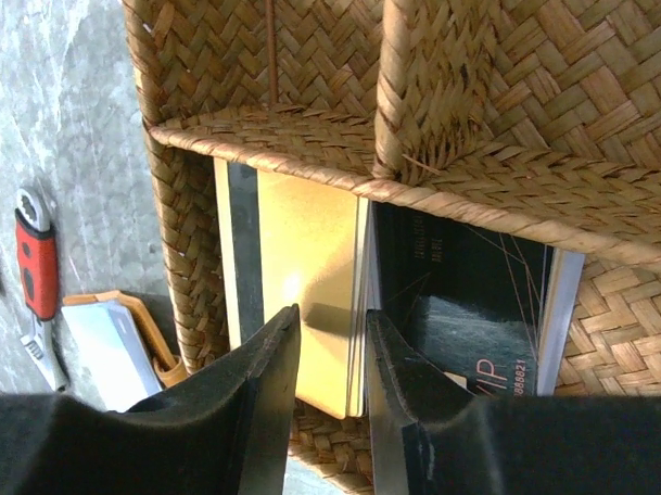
Operator: How far should you strafe to line up with the yellow notebook @ (301, 266)? Answer in centimetres. A rough figure will do. Answer in a sentence.
Robot: Lining my fingers up with the yellow notebook @ (301, 266) takes a sideways move of 1 centimetre to the left.
Operator: What advance is still needed to bring the fingertips level with the brown woven tray @ (579, 124)? Answer in centimetres. A rough figure will do. Answer in a sentence.
Robot: The remaining forward travel before the fingers are even with the brown woven tray @ (579, 124) is 3 centimetres.
Operator: Does the end effector need a leftward or rightward shift to align with the brown woven tray @ (579, 124)? Answer in a sentence.
Robot: To reach the brown woven tray @ (579, 124), the hand has to go right.
